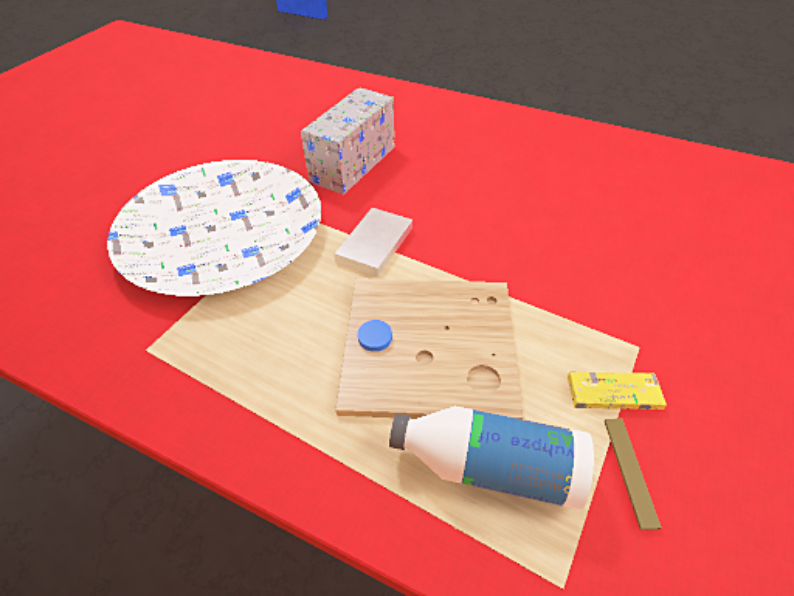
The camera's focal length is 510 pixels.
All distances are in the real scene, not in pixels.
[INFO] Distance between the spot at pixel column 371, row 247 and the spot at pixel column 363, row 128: 19.3 cm
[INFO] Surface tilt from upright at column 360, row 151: 0 deg
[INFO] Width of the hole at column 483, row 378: 3.4 cm
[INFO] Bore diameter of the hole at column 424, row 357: 1.9 cm
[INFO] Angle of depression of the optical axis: 48 deg
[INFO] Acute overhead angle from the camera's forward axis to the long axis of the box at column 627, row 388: 88 deg
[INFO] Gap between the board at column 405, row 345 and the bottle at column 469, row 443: 1.2 cm
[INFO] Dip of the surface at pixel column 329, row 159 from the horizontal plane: 90 deg
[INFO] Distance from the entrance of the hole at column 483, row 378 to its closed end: 0.7 cm
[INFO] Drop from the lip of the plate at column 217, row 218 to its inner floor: 1.9 cm
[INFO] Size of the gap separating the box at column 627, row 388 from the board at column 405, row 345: 5.3 cm
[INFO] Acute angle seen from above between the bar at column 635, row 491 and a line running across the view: 88 deg
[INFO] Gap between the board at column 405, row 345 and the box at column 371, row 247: 1.2 cm
